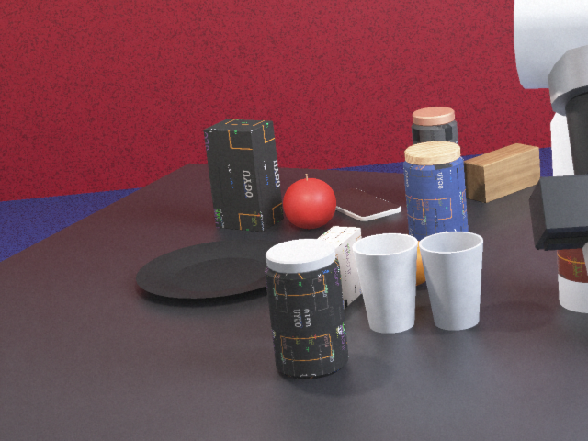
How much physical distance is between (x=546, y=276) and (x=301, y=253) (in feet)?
1.364

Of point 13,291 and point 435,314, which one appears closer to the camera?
point 435,314

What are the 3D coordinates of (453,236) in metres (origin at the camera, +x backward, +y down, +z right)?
(-1.709, 0.020, 0.199)

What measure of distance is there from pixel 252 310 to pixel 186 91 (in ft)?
11.331

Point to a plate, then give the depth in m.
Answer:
[208, 269], 1.977 m

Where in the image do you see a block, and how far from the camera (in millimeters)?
[502,172], 2157 millimeters

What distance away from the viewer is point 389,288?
166.8 centimetres

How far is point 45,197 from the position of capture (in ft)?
17.448

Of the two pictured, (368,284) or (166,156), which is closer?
(368,284)

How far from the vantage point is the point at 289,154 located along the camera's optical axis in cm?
526.9

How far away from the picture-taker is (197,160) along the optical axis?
5279mm

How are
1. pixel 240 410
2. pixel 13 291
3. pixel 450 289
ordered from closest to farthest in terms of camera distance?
pixel 240 410 → pixel 450 289 → pixel 13 291

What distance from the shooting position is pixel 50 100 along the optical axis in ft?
17.096

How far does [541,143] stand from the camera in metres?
5.248

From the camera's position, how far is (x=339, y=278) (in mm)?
1580

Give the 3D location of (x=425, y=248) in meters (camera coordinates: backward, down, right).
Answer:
(-1.696, 0.035, 0.163)

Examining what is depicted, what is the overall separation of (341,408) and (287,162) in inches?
149.47

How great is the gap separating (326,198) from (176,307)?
34.4cm

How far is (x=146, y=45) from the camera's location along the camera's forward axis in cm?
514.3
